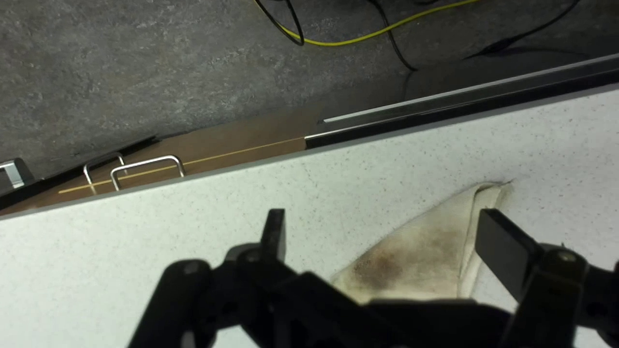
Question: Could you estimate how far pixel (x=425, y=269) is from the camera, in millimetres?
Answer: approximately 360 millimetres

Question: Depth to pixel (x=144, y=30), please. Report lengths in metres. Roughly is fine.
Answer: approximately 1.27 metres

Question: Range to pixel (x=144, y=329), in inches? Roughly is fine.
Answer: approximately 3 inches

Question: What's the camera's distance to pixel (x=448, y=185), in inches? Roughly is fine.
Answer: approximately 14 inches

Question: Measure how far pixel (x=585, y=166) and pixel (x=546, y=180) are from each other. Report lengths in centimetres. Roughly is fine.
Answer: approximately 3 centimetres

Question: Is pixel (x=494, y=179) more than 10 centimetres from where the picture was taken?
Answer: yep

